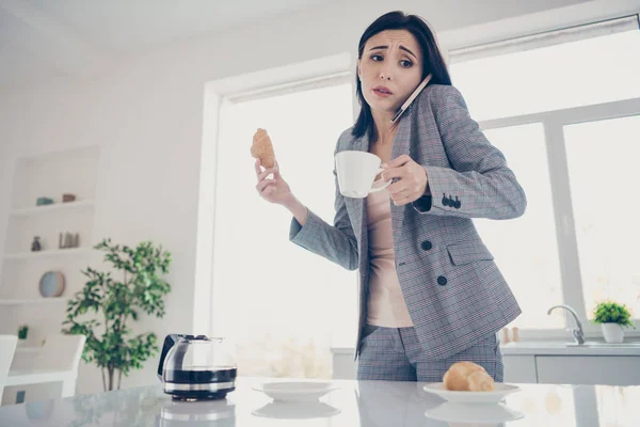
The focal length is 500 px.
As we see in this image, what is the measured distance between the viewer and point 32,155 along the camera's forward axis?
177 inches

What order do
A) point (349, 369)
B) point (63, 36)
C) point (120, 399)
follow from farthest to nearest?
point (63, 36) > point (349, 369) > point (120, 399)

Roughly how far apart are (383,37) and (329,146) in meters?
2.27

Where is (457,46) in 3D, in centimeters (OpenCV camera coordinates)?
(90, -109, 325)

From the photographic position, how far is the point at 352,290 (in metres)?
3.20

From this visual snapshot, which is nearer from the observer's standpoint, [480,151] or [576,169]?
[480,151]

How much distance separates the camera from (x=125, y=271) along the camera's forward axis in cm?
349

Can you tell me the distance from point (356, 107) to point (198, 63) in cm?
142

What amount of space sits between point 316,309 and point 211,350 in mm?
2474

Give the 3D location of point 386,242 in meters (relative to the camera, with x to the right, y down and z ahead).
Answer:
(0.16, 0.07, 1.20)

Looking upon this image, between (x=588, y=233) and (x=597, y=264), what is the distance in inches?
7.1

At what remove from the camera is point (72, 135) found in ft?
14.1

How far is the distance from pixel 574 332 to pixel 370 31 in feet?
6.59

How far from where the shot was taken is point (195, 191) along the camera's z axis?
11.9 ft

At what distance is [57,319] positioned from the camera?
13.7 feet

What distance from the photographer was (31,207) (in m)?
4.38

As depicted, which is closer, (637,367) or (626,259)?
(637,367)

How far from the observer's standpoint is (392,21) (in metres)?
1.31

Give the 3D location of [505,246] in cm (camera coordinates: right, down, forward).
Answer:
(110, 19, 295)

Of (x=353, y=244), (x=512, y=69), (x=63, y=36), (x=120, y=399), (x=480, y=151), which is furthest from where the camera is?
(x=63, y=36)

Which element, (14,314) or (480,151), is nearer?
(480,151)

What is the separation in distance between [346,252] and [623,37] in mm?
2636

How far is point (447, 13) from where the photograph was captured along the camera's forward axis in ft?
10.2
